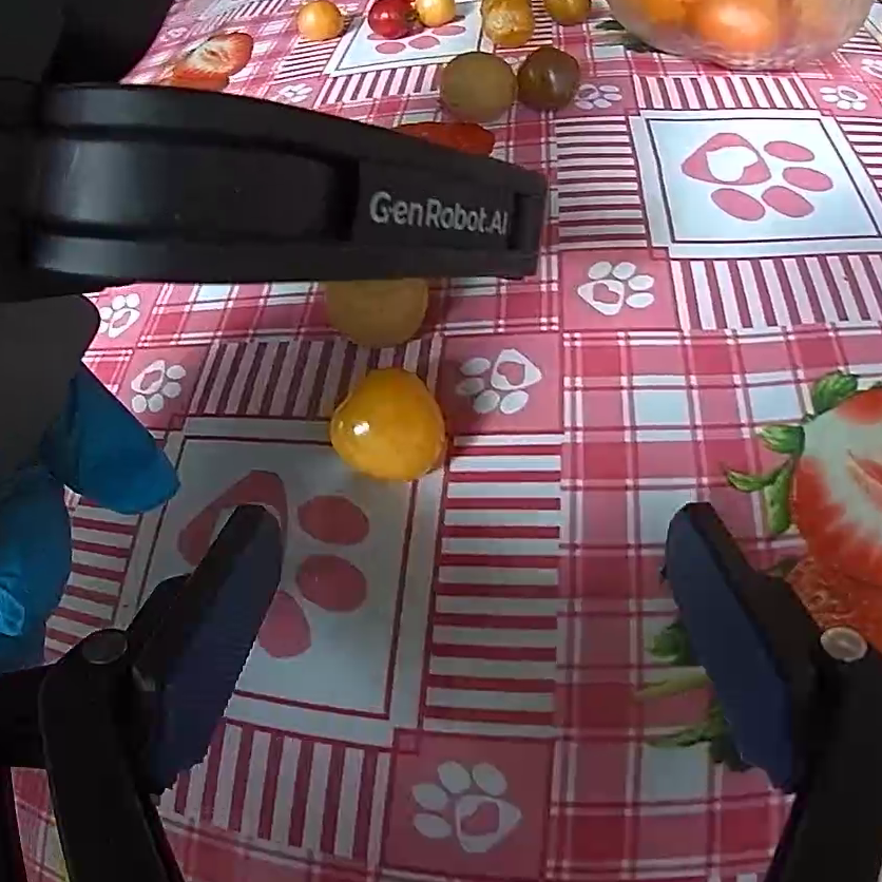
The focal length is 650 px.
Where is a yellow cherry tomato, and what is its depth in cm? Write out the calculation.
Location: (384, 429)
Endpoints: (353, 391), (431, 469)
Apparent span = √((431 − 353)² + (469 − 391)²) = 110 px
Physical span ≈ 2.3 cm
Distance from the camera = focal length × physical span ÷ apparent span = 650 × 2.3 ÷ 110 = 13.6 cm
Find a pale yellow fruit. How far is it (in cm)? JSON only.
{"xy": [432, 1], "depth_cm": 26.6}
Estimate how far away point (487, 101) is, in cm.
20.7
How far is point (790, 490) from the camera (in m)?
0.123
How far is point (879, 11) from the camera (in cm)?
24.7
